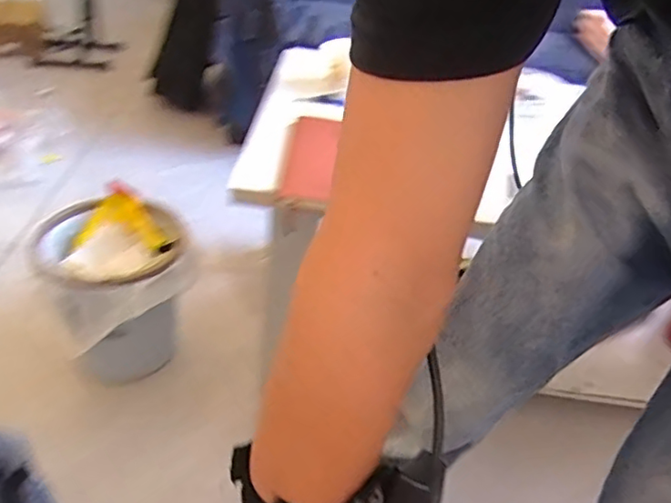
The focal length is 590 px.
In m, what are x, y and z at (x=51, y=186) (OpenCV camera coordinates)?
(-0.830, -0.189, 1.679)

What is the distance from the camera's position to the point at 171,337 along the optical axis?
3.792ft

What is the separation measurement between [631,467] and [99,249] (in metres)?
0.906

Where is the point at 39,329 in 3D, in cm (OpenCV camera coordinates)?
(-56.6, 15.0, 110.0)

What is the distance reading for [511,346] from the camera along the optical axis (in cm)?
53.9

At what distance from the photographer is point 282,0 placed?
182.6cm

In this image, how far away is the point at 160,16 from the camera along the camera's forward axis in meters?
2.654

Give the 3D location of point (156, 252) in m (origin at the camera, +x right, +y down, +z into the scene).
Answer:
(-0.327, 0.002, 1.054)

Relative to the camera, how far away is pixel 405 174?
23.4 centimetres

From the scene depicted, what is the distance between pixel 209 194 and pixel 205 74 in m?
0.521

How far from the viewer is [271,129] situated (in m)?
0.969

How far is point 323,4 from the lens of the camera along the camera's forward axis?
6.048ft

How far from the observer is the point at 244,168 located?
92.0cm

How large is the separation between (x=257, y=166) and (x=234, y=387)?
493 millimetres

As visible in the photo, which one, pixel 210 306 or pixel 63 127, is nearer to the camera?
pixel 210 306

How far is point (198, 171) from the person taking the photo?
176.2cm

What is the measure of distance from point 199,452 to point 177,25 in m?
1.312

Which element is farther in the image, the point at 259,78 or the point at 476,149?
the point at 259,78

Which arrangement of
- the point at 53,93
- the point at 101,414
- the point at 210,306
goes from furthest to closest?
the point at 53,93
the point at 210,306
the point at 101,414

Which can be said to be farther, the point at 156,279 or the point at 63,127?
the point at 63,127

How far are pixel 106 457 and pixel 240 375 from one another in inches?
11.66

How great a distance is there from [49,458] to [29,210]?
0.889m

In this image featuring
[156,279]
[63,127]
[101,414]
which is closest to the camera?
[156,279]
